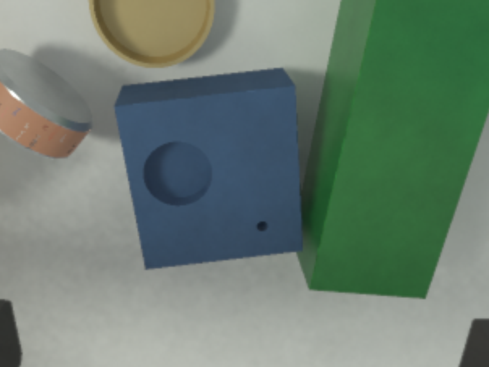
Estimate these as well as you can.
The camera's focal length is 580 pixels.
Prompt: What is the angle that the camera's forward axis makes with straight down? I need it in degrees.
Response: 24 deg

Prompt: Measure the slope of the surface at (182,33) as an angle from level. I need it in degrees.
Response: 0 deg

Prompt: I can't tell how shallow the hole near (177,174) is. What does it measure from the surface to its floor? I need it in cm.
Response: 1.5 cm

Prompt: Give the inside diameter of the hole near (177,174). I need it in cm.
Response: 5.2 cm

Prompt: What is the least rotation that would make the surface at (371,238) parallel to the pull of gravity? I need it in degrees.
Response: 90 deg

